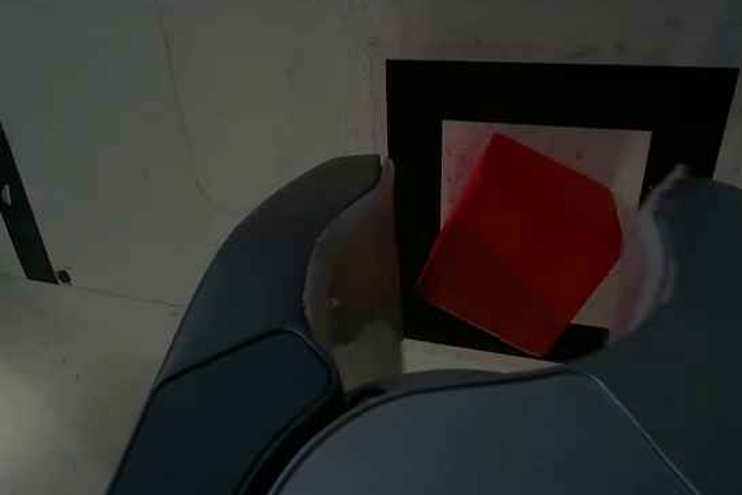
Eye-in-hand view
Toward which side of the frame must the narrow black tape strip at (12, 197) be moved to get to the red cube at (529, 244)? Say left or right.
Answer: right
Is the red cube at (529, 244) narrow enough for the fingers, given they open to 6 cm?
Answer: yes
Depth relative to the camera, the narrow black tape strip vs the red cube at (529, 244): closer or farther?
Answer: farther
